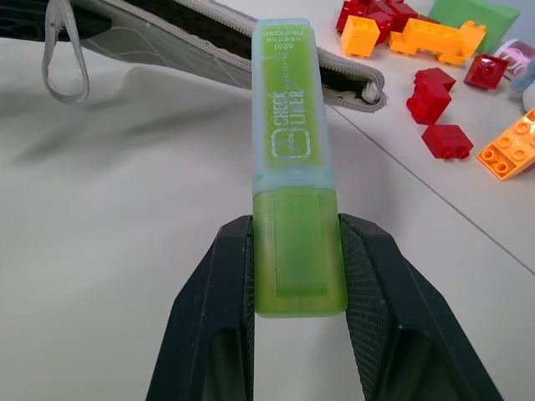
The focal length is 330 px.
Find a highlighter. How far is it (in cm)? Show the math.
Pixel: (292, 159)
Endpoints: (254, 169), (331, 167)
Apparent size = √((331 - 254)² + (169 - 167)²) = 77 px
Actual size ≈ 2.3 cm
Distance from the camera = focal length × actual size / apparent size = 330 × 2.3 / 77 = 9.9 cm
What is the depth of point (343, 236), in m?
0.088
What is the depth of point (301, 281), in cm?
8.1
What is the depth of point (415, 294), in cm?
6.2
